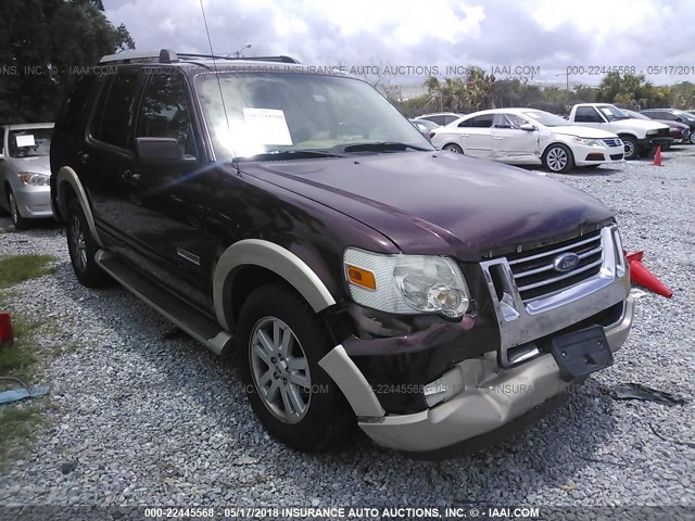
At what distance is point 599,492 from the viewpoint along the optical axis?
250cm

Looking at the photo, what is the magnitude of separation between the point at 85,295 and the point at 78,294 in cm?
9

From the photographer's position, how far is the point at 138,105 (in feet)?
13.0

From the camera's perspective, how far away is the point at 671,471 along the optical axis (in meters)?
2.62

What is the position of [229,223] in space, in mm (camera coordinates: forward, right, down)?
(2877, -602, -192)

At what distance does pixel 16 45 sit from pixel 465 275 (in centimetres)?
1632

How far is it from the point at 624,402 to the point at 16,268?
5.90 meters

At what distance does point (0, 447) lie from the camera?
9.42 feet

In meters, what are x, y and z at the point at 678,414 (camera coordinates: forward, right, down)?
(3.06, 1.80, 0.84)

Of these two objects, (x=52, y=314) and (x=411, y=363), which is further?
(x=52, y=314)

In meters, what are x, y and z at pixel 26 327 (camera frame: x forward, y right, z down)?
(4.39, -2.51, 0.52)

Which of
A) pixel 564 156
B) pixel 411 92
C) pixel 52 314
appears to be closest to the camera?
pixel 52 314

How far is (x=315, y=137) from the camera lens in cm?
350

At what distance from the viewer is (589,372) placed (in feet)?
8.21

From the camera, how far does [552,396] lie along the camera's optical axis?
2.48 meters

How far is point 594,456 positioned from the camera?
274cm

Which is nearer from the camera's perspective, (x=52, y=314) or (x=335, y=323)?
(x=335, y=323)

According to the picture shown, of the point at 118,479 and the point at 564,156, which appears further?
the point at 564,156

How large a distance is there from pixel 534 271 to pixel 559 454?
0.97 m

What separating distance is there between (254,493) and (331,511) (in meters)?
0.37

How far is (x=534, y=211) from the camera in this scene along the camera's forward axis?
2.63m

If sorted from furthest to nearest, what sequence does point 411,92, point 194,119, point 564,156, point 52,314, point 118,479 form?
point 411,92 > point 564,156 > point 52,314 > point 194,119 > point 118,479

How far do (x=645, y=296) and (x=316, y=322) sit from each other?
3.53 meters
